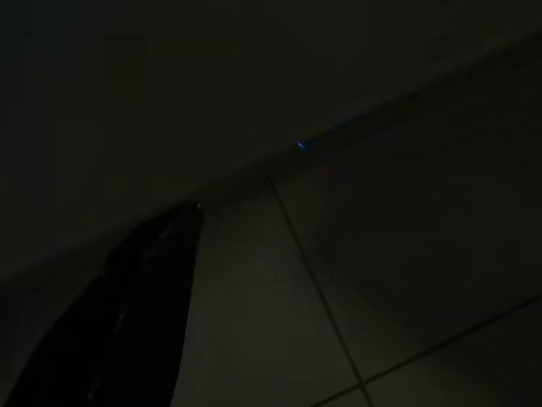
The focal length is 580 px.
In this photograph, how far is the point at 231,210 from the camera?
73.5 cm

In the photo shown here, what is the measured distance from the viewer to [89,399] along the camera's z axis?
0.071 meters

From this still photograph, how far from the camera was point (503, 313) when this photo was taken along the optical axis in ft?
2.157

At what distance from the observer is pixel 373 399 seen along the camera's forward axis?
65.9 cm

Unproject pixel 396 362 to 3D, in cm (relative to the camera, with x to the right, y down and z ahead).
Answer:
(14.3, 18.0, 66.2)

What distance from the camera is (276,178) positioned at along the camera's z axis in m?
0.731

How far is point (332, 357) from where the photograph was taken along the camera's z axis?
2.222 feet

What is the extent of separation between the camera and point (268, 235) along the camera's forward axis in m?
0.721

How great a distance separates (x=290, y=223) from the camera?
2.356ft

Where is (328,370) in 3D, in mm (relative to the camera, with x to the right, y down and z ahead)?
(66, 189, 674)

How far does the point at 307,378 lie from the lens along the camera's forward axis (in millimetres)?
675

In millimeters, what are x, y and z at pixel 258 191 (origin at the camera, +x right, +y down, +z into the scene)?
(-14, -15, 734)
